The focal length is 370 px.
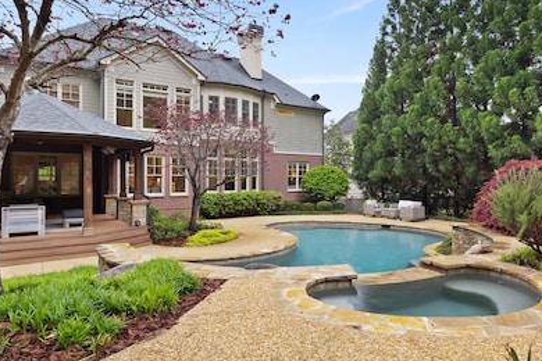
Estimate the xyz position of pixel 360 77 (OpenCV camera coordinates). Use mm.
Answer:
(5292, -5999, 21143)

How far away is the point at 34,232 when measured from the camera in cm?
1058

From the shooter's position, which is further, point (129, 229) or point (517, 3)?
point (517, 3)

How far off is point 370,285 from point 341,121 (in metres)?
35.7

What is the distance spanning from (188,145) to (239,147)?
6.50 feet

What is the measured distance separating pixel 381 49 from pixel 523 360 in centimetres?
1897

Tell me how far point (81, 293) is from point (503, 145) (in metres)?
14.1

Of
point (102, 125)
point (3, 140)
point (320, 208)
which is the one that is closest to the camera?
point (3, 140)

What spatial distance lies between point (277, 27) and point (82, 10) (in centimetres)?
220

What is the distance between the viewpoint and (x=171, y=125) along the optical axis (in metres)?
12.4

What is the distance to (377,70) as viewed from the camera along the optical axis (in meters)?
19.6

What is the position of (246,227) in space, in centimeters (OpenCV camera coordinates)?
(-81, 174, 1418)

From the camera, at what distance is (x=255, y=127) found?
16.8 metres

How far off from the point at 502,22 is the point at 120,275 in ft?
52.0

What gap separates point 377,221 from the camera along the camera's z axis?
15.0 meters

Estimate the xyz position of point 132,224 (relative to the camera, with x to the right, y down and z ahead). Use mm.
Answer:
(-3997, 1294, 11658)

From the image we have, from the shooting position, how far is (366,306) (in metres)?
5.60

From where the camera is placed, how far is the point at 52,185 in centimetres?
1406

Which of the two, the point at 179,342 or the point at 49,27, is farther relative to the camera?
the point at 49,27

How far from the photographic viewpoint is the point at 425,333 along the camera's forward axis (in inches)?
145

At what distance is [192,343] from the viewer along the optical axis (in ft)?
12.3

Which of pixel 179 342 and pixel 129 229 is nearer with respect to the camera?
pixel 179 342

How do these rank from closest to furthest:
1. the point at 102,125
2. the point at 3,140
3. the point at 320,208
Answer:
the point at 3,140
the point at 102,125
the point at 320,208
